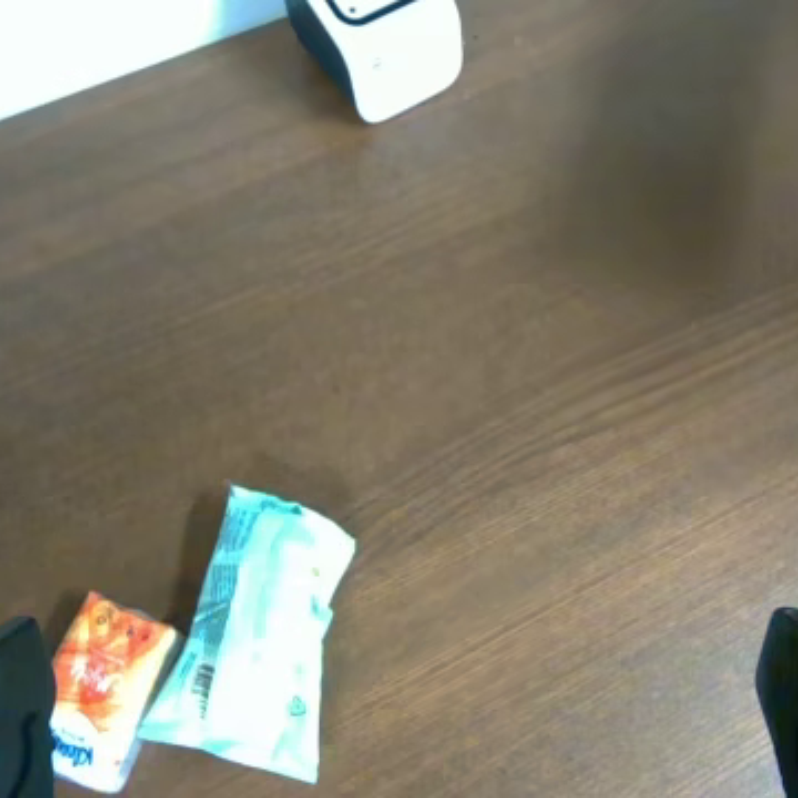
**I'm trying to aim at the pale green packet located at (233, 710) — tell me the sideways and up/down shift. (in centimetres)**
7.8 cm left and 19.2 cm down

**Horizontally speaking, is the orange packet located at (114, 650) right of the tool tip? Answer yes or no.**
no

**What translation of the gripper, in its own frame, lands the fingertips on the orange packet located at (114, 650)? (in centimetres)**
13.7 cm left, 17.9 cm down and 17.6 cm forward

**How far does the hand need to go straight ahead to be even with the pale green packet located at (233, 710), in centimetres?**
roughly 15.4 cm

